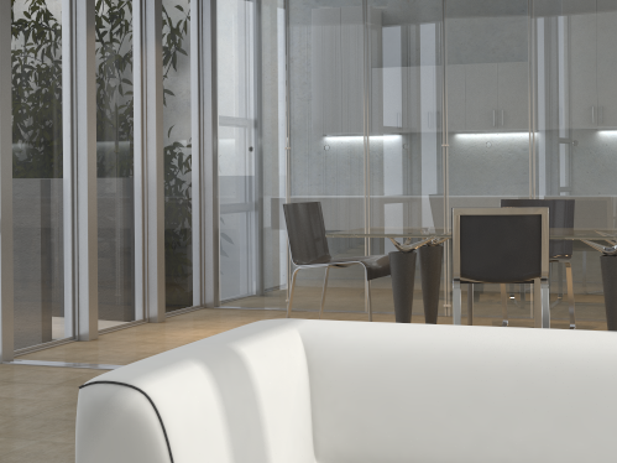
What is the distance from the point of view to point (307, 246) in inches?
296

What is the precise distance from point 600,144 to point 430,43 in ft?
4.99

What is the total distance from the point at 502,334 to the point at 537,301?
397 centimetres

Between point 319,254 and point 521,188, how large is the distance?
173 cm

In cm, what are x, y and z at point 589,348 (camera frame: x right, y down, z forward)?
(69, 29, 270)

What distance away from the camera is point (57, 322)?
744cm

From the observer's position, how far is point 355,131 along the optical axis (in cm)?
874

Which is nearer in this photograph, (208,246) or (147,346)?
(147,346)

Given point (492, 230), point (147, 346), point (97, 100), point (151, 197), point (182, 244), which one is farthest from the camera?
point (182, 244)

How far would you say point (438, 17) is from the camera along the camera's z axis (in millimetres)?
8382

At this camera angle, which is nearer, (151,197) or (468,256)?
(468,256)

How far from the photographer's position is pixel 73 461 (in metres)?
4.44

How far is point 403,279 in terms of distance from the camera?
683cm

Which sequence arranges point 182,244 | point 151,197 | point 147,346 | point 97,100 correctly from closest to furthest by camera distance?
point 147,346 → point 97,100 → point 151,197 → point 182,244

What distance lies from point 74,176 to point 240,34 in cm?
222

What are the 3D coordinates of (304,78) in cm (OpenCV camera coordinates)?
(-3, -124, 884)

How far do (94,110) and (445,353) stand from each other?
5.23 m

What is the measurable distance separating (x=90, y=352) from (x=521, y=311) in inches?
127

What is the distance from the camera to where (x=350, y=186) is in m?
8.78

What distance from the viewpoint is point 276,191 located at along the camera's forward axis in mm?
8990

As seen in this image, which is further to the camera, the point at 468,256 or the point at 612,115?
the point at 612,115

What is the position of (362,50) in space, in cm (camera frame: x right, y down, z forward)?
(43, -145, 869)

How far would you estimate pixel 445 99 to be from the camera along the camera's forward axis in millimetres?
8395
